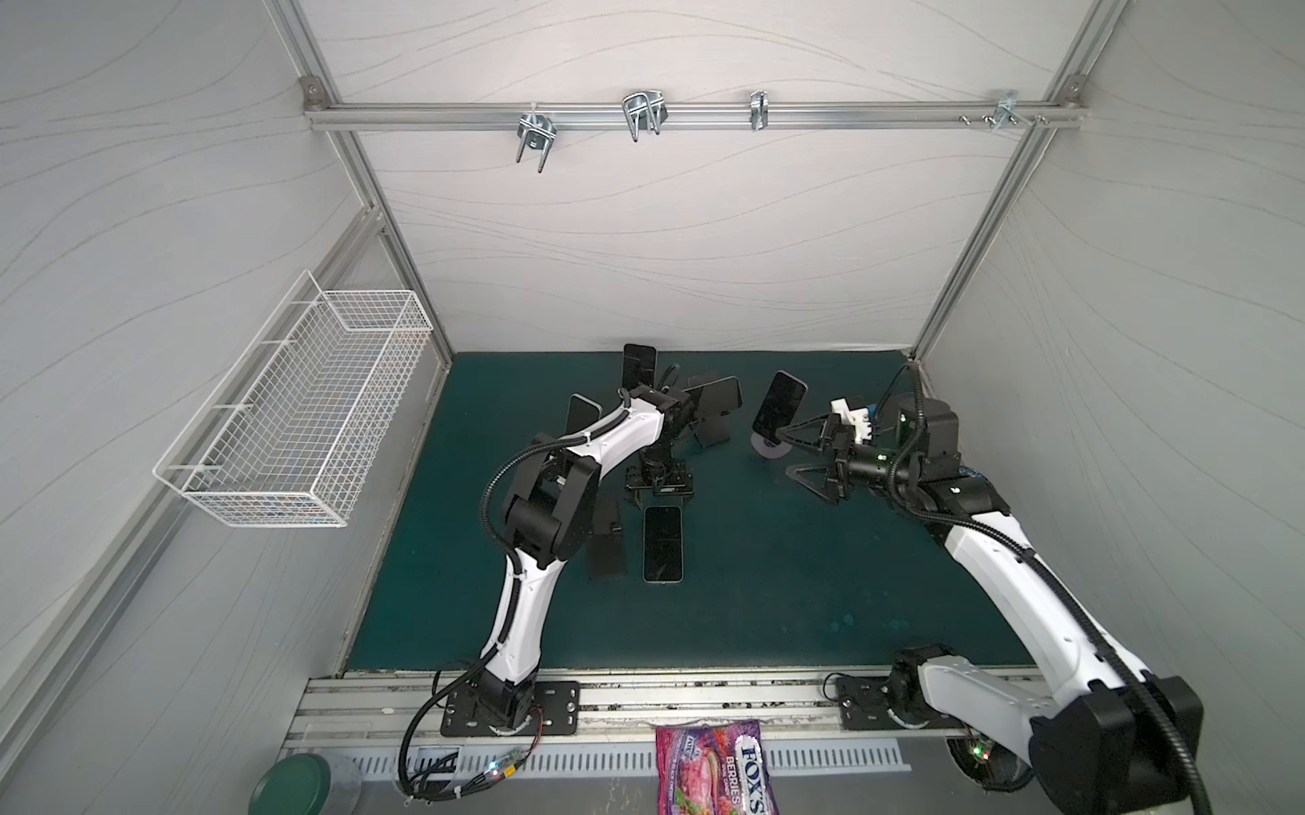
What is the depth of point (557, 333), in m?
1.21
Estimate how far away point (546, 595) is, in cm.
63.1
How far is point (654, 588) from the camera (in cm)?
87.5
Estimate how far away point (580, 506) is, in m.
0.56
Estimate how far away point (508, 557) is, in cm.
59.9
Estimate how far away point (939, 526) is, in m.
0.57
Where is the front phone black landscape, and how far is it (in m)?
(666, 551), 0.900 m
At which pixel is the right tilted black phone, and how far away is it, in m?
(785, 388), 0.976 m
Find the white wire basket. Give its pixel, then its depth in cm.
(299, 420), 70.5 cm
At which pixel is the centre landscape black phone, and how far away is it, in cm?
(690, 404), 87.1 cm
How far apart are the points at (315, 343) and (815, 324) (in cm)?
101.8
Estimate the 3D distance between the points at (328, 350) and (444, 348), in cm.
43.6
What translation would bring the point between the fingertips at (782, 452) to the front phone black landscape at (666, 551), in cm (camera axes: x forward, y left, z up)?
15.4, 17.4, -19.5
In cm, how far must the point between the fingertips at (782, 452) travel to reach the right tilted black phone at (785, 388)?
25.9
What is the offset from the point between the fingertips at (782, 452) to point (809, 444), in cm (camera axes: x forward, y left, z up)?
-8.3, -1.7, 2.0
